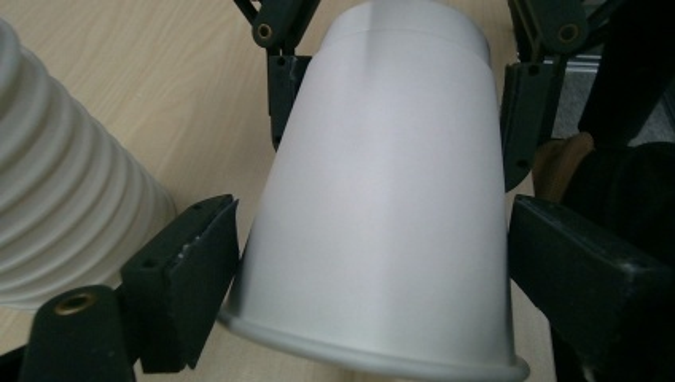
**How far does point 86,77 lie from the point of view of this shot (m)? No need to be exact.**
0.28 meters.

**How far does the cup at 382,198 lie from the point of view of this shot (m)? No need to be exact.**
0.08 meters.

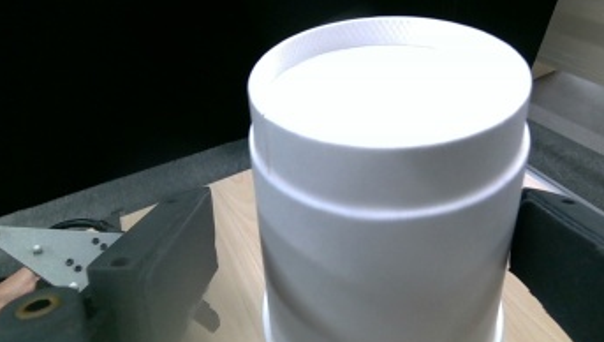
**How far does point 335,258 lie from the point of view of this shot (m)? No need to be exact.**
0.08 meters.

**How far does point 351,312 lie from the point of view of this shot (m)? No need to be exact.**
0.09 meters.

